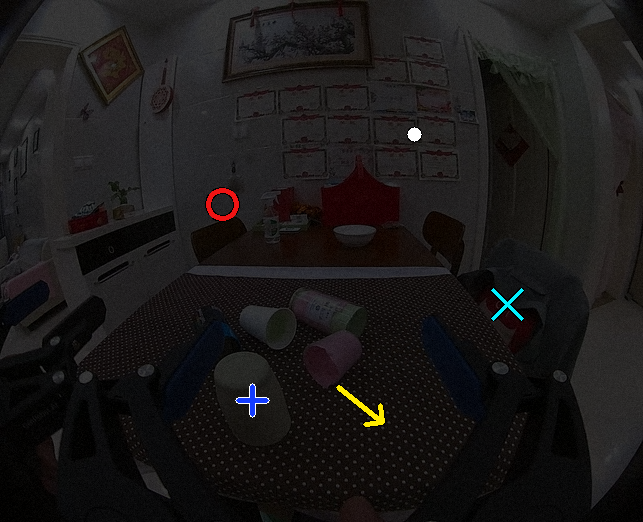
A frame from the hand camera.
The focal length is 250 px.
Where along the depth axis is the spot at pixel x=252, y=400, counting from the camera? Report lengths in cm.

20.0 centimetres

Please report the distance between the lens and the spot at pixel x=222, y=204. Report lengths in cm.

154.8 centimetres

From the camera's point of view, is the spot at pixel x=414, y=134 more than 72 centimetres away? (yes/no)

yes

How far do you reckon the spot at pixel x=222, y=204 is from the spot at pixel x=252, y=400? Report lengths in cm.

154.1 centimetres

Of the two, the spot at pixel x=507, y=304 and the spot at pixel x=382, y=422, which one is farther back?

the spot at pixel x=507, y=304

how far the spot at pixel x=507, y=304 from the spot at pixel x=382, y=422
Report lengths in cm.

61.1 centimetres

